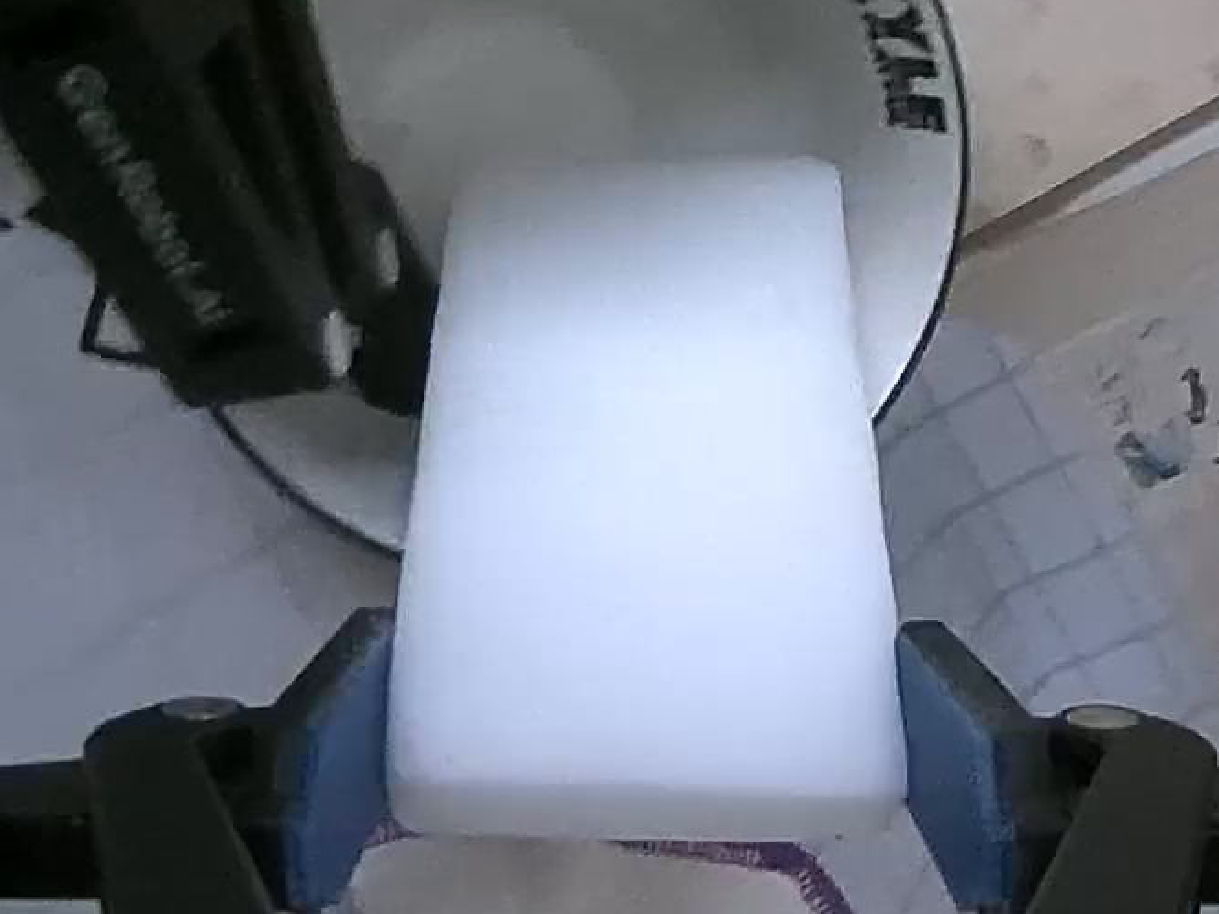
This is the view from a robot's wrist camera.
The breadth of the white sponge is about 4.8cm.
